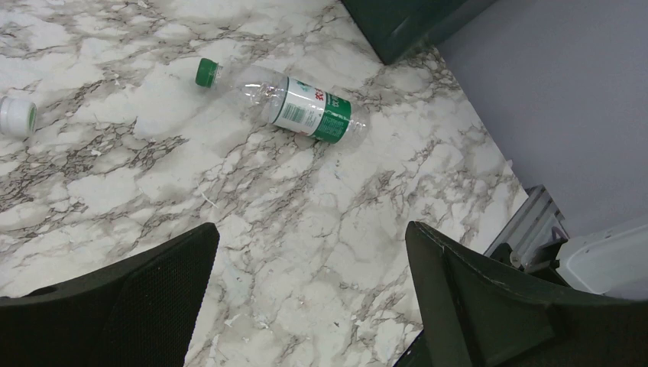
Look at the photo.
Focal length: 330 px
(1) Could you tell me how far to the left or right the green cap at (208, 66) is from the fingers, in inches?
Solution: 5.0 inches left
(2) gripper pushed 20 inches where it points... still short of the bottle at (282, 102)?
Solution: nope
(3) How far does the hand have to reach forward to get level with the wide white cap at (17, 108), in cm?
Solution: 15.7 centimeters
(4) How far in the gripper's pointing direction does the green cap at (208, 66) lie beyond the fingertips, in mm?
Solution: 267 millimeters
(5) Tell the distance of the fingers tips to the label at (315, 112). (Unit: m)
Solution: 0.288 meters
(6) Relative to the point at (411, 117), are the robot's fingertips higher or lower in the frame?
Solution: lower
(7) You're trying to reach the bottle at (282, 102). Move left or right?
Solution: left
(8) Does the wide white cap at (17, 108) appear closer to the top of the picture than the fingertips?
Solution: yep
